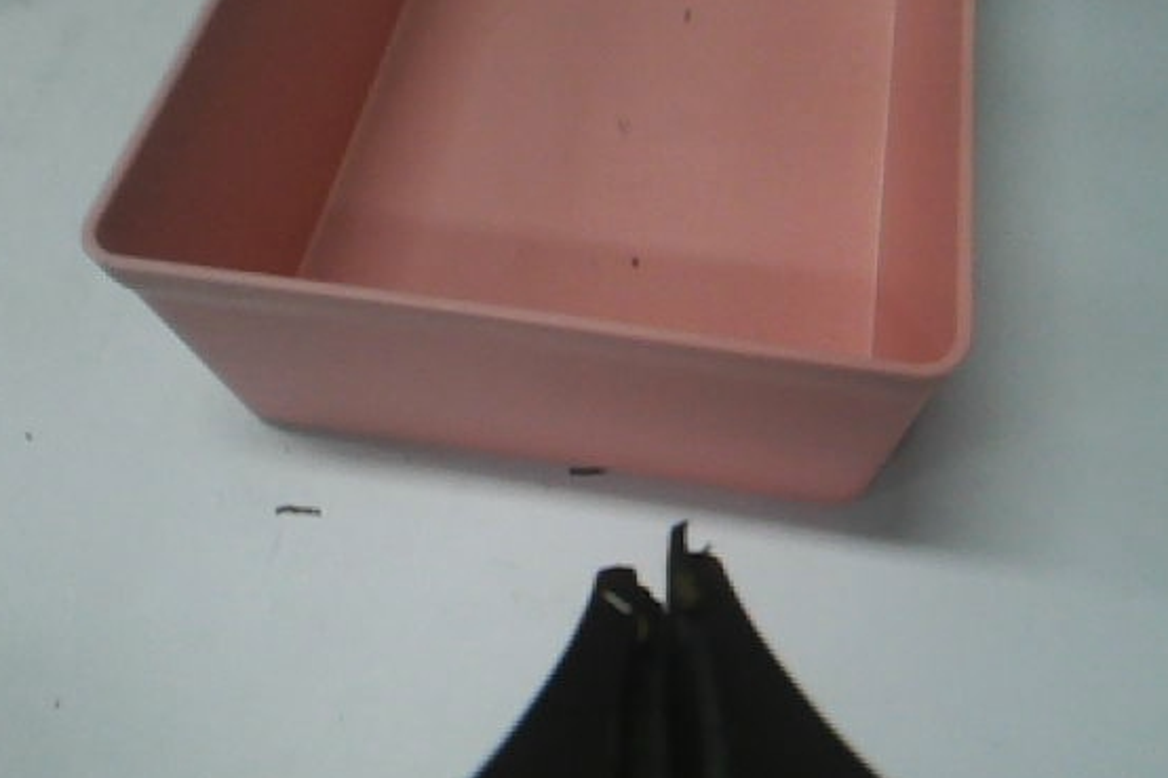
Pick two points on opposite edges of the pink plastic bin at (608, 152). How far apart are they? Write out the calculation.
Physical size: about 24.0 cm
Edge pixels: (113, 180), (971, 189)
Apparent size = sqrt((971 - 113)^2 + (189 - 180)^2) = 858 px
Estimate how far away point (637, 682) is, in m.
0.09
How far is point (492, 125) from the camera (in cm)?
43.6
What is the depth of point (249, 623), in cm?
33.3
